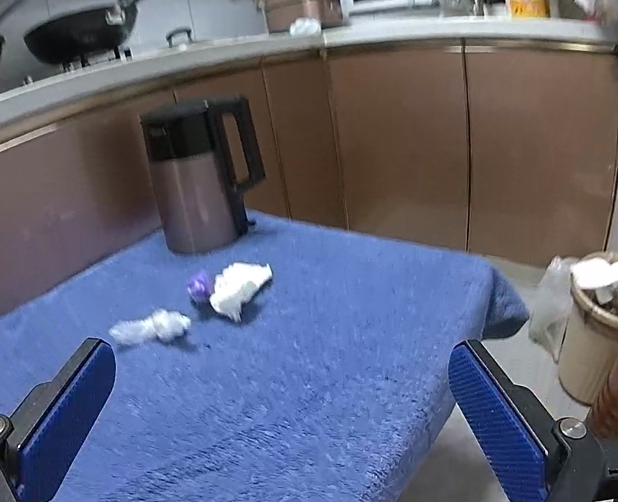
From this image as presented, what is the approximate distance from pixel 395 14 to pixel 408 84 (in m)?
0.615

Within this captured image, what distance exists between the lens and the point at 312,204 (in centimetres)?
121.4

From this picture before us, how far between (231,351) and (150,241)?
14.81 inches

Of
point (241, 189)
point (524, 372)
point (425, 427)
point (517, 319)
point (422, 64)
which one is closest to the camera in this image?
point (425, 427)

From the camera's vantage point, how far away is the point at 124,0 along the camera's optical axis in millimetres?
679

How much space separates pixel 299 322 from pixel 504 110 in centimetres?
84.3

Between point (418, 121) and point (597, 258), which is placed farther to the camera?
point (418, 121)

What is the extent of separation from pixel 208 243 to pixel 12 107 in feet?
1.325

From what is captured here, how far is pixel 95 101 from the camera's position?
586 mm

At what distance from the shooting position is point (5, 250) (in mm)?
500

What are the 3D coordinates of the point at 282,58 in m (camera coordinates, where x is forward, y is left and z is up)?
(0.976, 0.066, 0.522)

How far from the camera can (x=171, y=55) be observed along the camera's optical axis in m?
0.687

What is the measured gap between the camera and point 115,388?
1.212ft

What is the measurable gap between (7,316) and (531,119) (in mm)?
1236

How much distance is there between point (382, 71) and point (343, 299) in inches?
33.18

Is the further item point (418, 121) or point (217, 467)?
point (418, 121)

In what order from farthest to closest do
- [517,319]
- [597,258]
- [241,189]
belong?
[597,258]
[241,189]
[517,319]

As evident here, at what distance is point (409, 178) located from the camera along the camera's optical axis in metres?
1.179

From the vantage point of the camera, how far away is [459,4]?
117.1 cm

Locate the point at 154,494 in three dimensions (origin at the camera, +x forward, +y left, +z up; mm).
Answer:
(255, 120, -199)

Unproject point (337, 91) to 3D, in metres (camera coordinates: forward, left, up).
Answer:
(1.173, -0.095, 0.503)

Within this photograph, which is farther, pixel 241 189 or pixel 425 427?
pixel 241 189

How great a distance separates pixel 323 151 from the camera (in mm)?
1214
